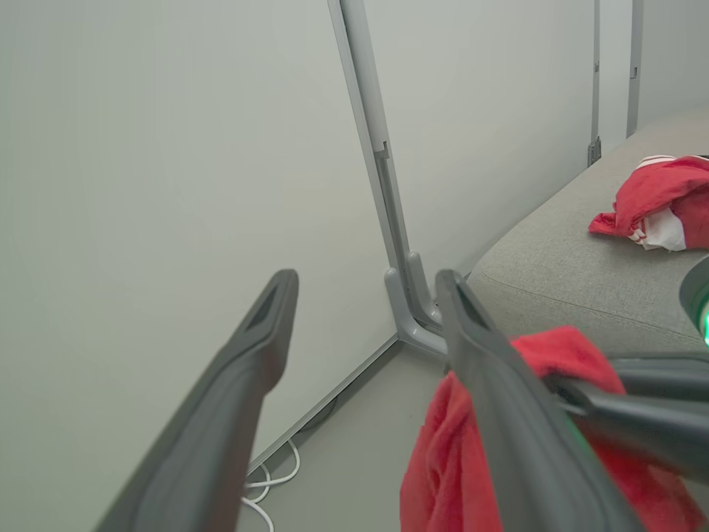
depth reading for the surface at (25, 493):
45.5 centimeters
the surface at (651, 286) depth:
37.2 centimeters
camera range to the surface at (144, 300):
49.7 centimeters
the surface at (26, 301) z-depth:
41.8 centimeters
